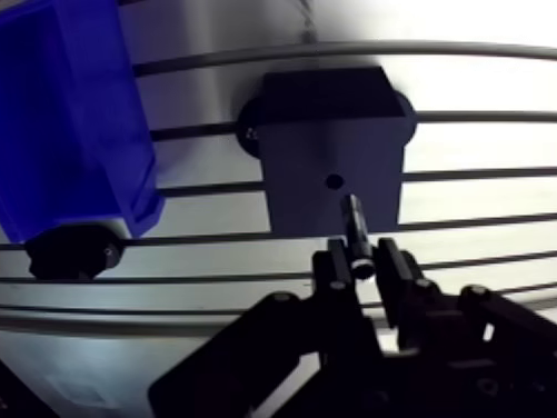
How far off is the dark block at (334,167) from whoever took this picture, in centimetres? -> Estimated at 21.8cm.
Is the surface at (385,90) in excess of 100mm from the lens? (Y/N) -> Y
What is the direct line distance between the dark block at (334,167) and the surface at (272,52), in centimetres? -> It comes to 9.1cm.
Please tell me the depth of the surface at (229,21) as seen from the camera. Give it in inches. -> That's 9.3in.
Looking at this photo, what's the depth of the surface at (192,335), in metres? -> 0.429m or so.
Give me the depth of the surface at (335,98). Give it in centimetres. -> Estimated at 22.1cm.
